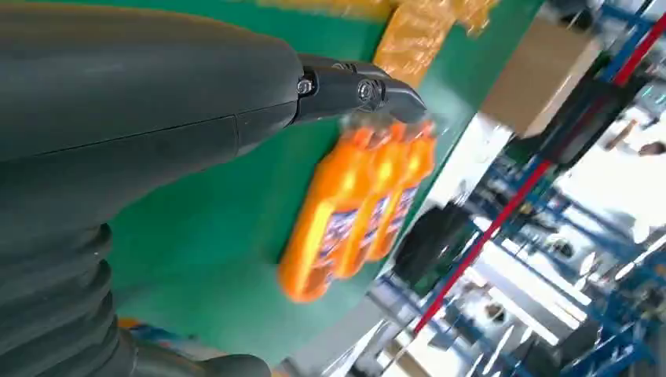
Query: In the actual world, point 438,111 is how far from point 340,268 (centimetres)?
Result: Around 32.8cm
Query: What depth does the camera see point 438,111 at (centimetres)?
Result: Around 60.7cm
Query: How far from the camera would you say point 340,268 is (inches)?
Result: Around 21.6in
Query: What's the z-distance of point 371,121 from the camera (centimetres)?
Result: Around 40.3cm
